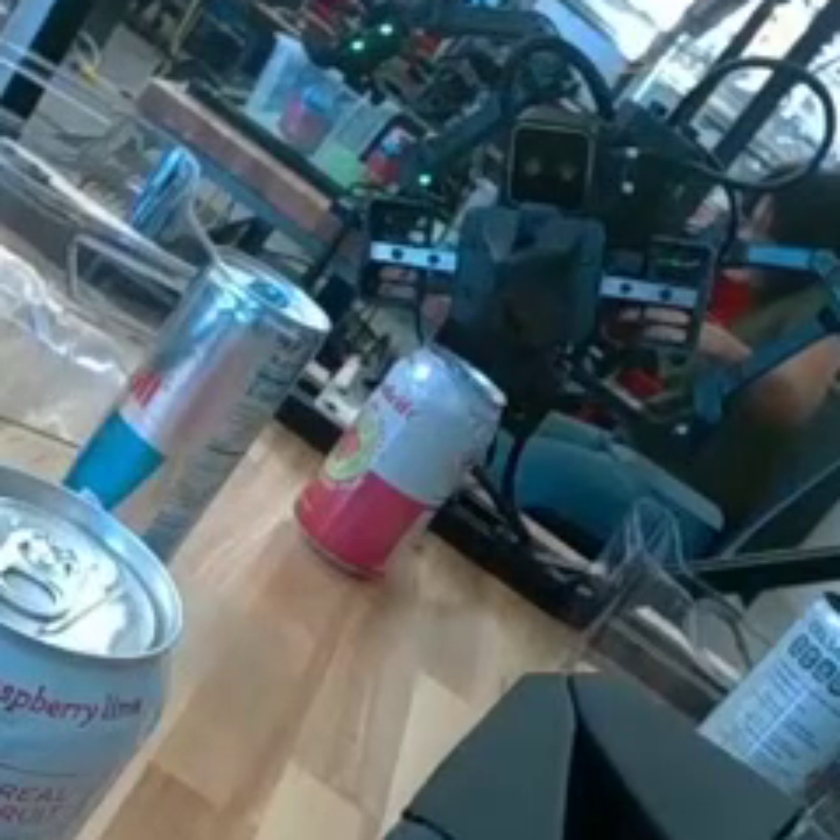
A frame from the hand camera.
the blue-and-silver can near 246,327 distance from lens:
16 in
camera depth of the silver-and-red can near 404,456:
23 in
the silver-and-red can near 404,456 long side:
5 in
